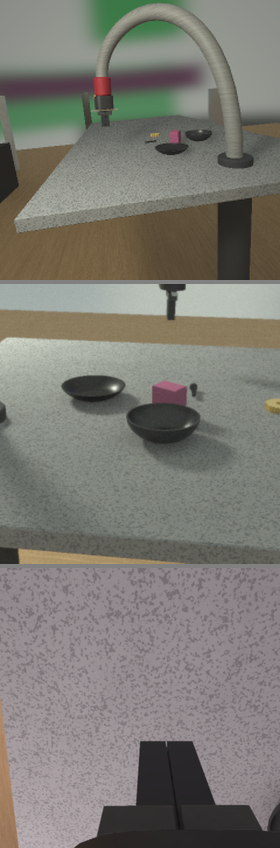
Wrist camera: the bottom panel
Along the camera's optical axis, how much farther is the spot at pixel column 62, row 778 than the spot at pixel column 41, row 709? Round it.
4 centimetres.
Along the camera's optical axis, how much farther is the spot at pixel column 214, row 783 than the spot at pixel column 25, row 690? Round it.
3 centimetres.
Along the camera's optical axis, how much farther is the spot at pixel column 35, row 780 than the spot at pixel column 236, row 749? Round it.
4 centimetres.
